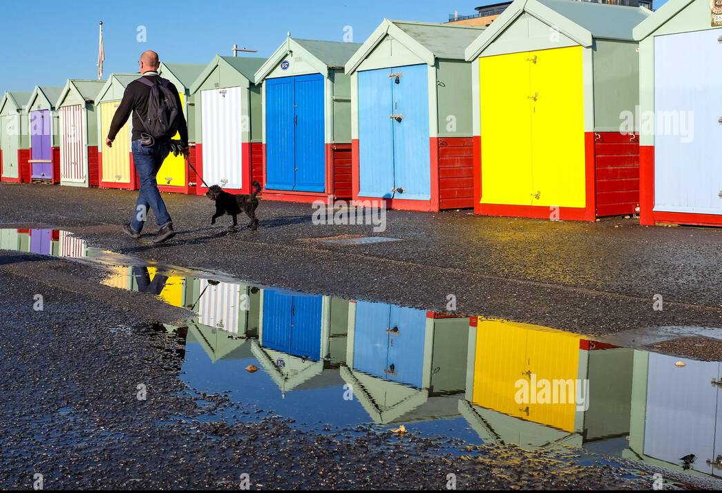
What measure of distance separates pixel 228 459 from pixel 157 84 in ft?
28.6

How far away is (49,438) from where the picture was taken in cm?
386

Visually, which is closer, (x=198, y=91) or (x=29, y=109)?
(x=198, y=91)

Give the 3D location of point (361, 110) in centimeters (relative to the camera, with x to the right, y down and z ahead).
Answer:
(0, -273, 1881)

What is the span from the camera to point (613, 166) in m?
14.5

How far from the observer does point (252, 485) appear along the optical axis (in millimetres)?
3310

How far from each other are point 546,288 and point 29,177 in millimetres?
33539

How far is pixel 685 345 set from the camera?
18.2 ft

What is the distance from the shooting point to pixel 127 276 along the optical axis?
29.1 ft

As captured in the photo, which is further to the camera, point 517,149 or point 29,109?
point 29,109

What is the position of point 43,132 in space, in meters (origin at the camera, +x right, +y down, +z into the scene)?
(-11.99, -4.30, 35.19)

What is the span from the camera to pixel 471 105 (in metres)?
17.6

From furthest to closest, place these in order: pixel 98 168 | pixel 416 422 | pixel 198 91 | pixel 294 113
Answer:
1. pixel 98 168
2. pixel 198 91
3. pixel 294 113
4. pixel 416 422

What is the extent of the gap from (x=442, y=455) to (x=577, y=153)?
1147 centimetres

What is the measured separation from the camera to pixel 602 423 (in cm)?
408

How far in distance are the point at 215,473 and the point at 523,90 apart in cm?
1268

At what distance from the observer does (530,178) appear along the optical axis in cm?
1526

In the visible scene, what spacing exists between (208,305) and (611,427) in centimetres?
395

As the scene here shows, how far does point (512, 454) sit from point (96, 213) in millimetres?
15301

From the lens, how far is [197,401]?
4452 millimetres

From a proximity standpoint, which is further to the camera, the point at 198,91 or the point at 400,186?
the point at 198,91

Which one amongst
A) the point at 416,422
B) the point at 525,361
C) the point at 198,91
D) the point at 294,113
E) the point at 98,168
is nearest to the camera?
the point at 416,422

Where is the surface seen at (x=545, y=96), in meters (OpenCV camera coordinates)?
(2.92, -2.38, 14.87)
